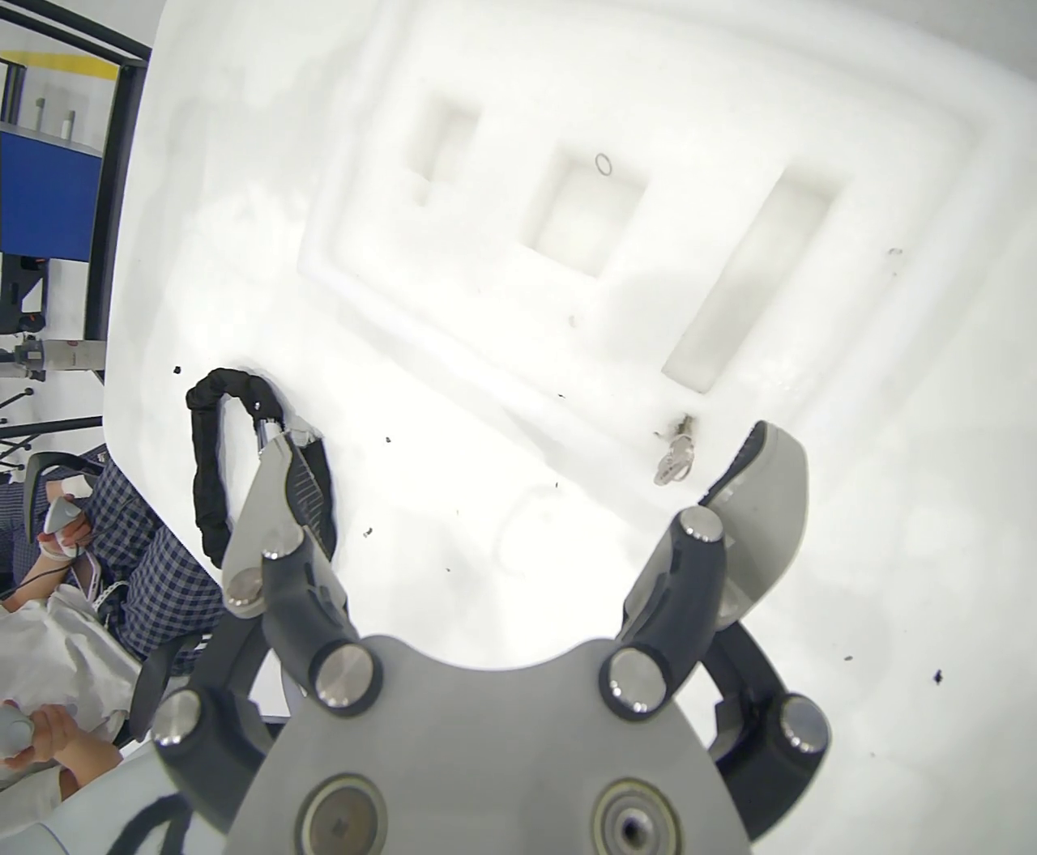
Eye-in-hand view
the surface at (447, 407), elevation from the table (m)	0.00
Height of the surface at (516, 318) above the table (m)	0.03
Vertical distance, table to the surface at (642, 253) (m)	0.03
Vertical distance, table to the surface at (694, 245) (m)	0.03
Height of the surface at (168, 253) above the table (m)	0.00
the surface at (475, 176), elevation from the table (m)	0.03
